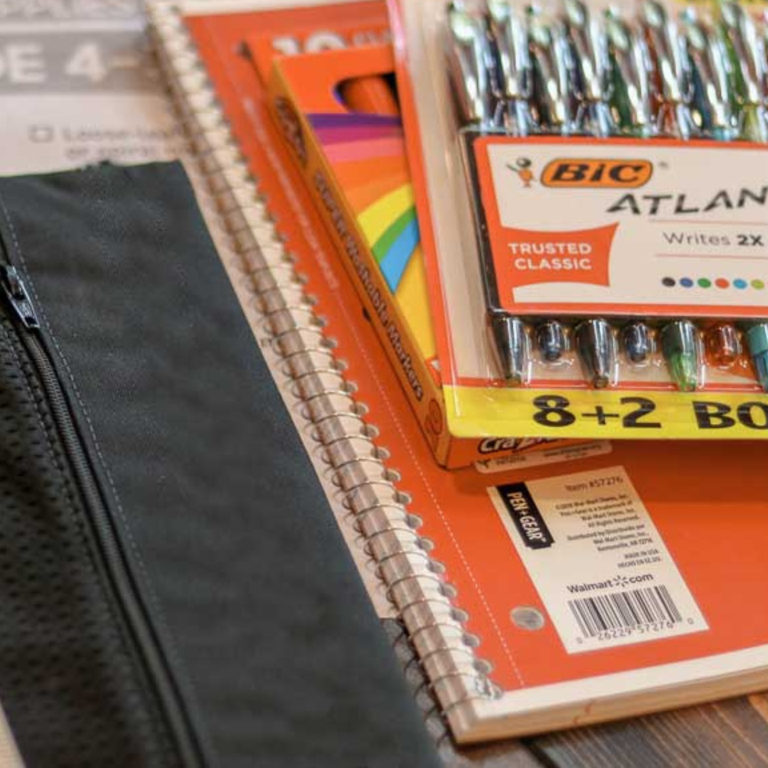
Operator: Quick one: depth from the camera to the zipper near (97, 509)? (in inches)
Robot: 22.2
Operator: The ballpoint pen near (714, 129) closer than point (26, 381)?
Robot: No.
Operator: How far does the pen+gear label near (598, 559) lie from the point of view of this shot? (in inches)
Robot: 23.9
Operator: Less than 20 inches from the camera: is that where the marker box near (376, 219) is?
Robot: No.
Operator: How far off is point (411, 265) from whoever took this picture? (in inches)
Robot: 25.3
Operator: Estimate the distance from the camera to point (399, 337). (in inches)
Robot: 25.1
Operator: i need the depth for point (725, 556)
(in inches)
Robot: 24.0
